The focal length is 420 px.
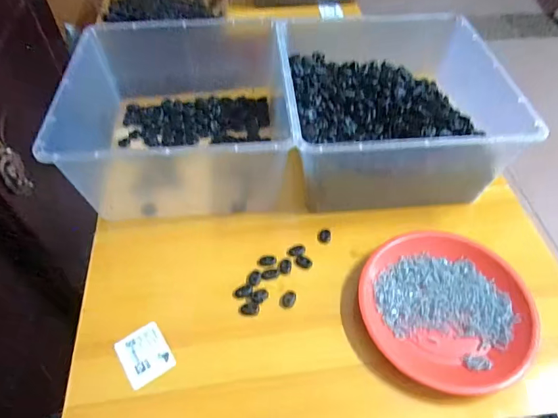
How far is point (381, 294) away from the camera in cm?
49.6

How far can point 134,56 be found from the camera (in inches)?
29.12

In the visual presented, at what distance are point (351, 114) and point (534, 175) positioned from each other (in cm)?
200.0

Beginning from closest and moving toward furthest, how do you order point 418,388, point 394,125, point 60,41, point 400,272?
1. point 418,388
2. point 400,272
3. point 394,125
4. point 60,41

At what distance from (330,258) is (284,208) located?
10.0 centimetres

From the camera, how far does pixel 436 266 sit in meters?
0.522

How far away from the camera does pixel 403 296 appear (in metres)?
0.498

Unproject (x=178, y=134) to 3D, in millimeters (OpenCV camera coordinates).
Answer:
(-166, -123, 697)

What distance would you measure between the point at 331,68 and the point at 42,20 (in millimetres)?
480

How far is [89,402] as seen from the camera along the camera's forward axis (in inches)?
17.35

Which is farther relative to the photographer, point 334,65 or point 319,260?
point 334,65

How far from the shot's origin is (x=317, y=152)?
47.1 cm

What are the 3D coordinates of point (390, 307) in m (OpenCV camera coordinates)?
(0.129, 0.114, 0.489)

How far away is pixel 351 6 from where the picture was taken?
99.4 centimetres

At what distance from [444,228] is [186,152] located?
40.1 centimetres

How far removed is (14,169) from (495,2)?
2.160 m

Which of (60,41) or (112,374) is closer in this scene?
(112,374)

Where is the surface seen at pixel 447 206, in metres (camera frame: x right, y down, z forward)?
(0.249, -0.003, 0.619)

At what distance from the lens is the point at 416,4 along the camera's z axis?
6.831ft

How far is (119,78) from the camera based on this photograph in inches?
28.63

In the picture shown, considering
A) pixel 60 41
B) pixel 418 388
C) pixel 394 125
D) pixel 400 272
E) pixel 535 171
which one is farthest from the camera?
pixel 535 171

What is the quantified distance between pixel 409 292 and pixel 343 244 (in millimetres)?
104

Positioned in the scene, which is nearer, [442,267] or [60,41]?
[442,267]
